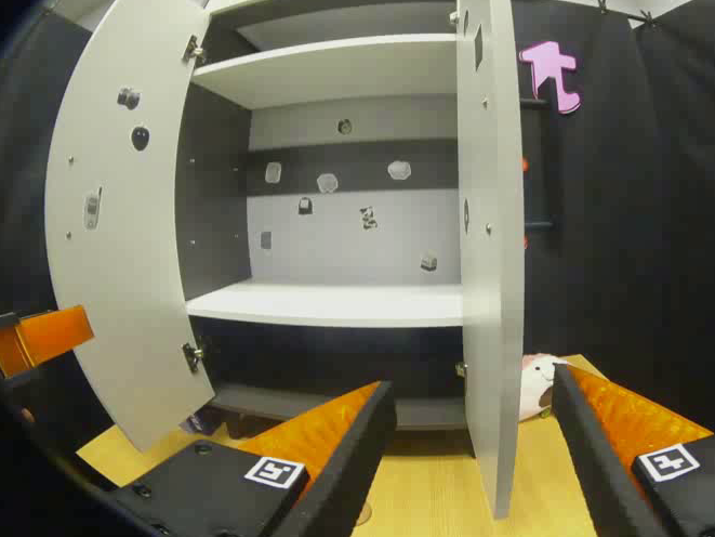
1. Calculate the distance from the pale plush toy at (539,380) to the spot at pixel (560,52). Report lengths in inches.
42.0 inches
2. Calculate the distance from the spot at pixel (503,198) to the spot at pixel (388,196). Report lengths in inches.
22.2 inches
3. Calculate the distance from the spot at pixel (594,342) to the spot at pixel (382,128). Report lengths in inches.
36.3 inches
4. Calculate the distance from the spot at pixel (202,175) to the spot at pixel (294,385). Report lengths in inches.
19.1 inches
5. Who's closer to the camera, the spot at pixel (202,175) or the spot at pixel (382,128)?
the spot at pixel (202,175)
6. please estimate depth for the pale plush toy at (539,380)
Report lengths in inches.
24.5 inches
7. For this image, determine the depth of the spot at pixel (560,52). Report lengths in inches.
28.3 inches
